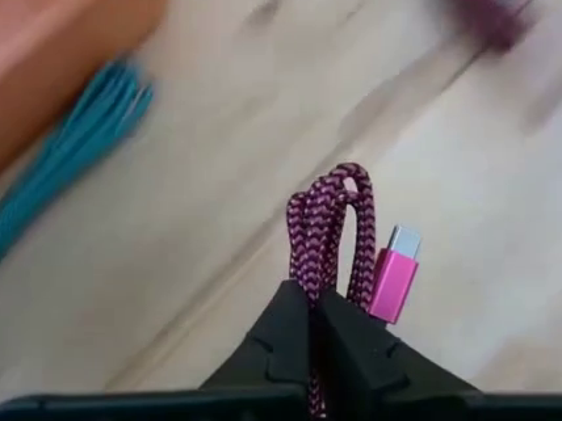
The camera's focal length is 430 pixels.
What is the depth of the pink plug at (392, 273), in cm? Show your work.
Real span: about 1.0 cm
Edge pixels: (376, 268), (413, 280)
Apparent span = sqrt((413 - 376)^2 + (280 - 268)^2) = 39 px
Depth = focal length * real span / apparent span = 430 * 1.0 / 39 = 11.0 cm
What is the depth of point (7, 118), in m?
0.139
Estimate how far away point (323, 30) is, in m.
0.194
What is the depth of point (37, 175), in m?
0.155
